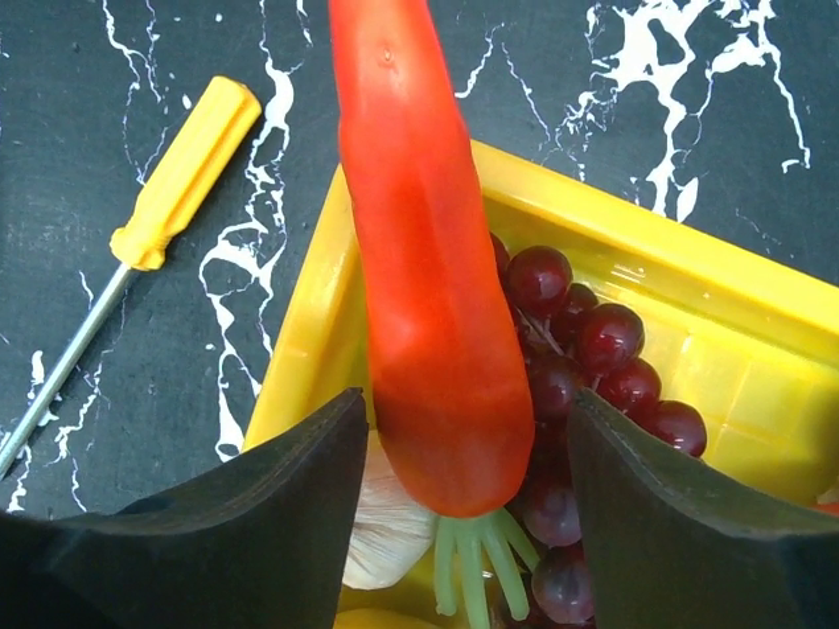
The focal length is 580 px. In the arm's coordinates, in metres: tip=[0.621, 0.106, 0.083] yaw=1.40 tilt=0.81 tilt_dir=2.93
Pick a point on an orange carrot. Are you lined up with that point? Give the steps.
Orange carrot: pixel (435, 266)
Where the gripper would land, going straight down: (465, 396)
Offset right in the image ≈ -0.008 m
Offset up in the image ≈ 0.032 m
Image right, in the arm's axes = (cos(yaw), sin(yaw)) = (cos(1.40), sin(1.40)) = (0.170, 0.985)
Image up, in the arm's axes = (-sin(yaw), cos(yaw)) = (-0.985, 0.170)
Move = offset right × image right + offset up × image up = -0.008 × (0.170, 0.985) + 0.032 × (-0.985, 0.170) = (-0.033, -0.002) m
Goal = tip + move = (0.621, 0.106) + (-0.033, -0.002) = (0.588, 0.104) m
Distance to move = √((-0.033)² + (-0.002)²) = 0.033 m
Lined up (within 0.02 m)? 0.033 ≥ 0.02, so no
